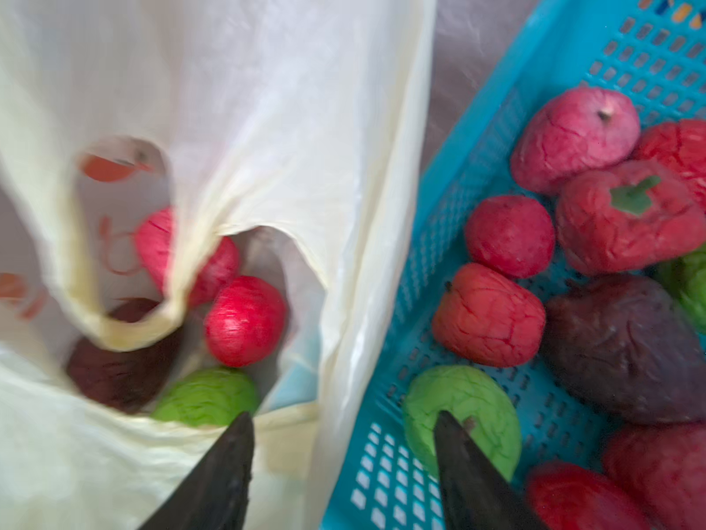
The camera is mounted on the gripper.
- Estimate depth: the spot at pixel 263,122. (Unit: m)
- ~0.122 meters.
- Which one's nearer, the green fruit at 209,397 or the spot at pixel 269,95?
- The spot at pixel 269,95.
- Under 0.41 meters from the camera, the spot at pixel 590,101? Reply YES or NO.
- YES.
- I want the one farther from the camera, the spot at pixel 452,154 or the spot at pixel 551,20.
- The spot at pixel 551,20.
- distance from camera to the spot at pixel 454,289 (m)?
- ~0.189 meters.
- I need to know if the spot at pixel 452,306 is closer than 0.12 meters to the camera. Reply YES or NO.
- NO.
